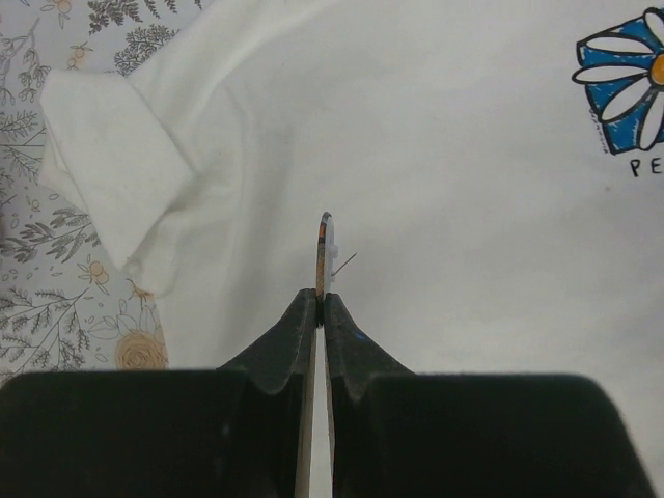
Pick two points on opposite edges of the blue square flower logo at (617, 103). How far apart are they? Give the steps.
Real size ≈ 6.9 cm
Edge pixels: (617, 26), (617, 153)
Size in the image = 153 - 26 = 127 px
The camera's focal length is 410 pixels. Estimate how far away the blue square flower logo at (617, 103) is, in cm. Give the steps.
Distance from the camera = focal length × real size / size in the image = 410 × 6.9 / 127 = 22.3 cm
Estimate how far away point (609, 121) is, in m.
0.226
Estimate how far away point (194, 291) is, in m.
0.273
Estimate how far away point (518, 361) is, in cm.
24.4
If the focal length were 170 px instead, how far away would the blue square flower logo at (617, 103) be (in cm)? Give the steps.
Distance from the camera = focal length × real size / size in the image = 170 × 6.9 / 127 = 9.2 cm
